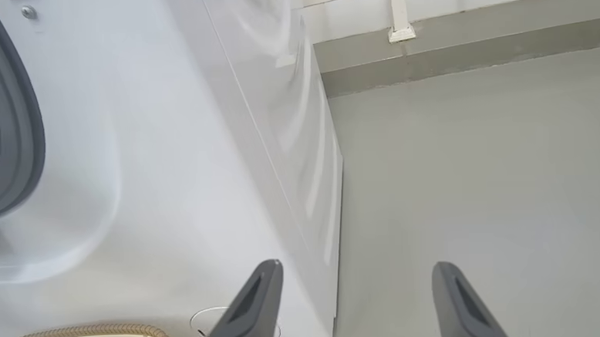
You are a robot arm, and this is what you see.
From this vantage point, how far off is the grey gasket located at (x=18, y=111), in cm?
30.0
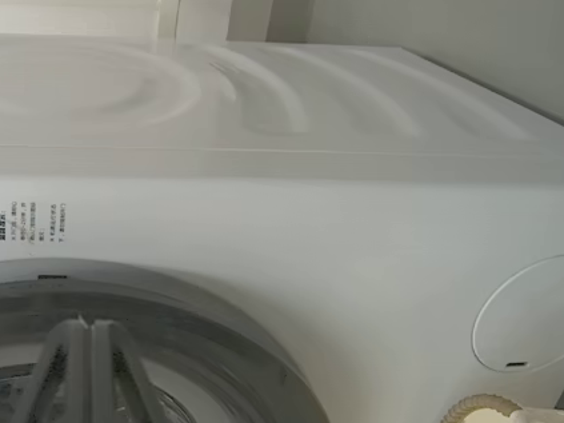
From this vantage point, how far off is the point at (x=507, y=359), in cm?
56.0
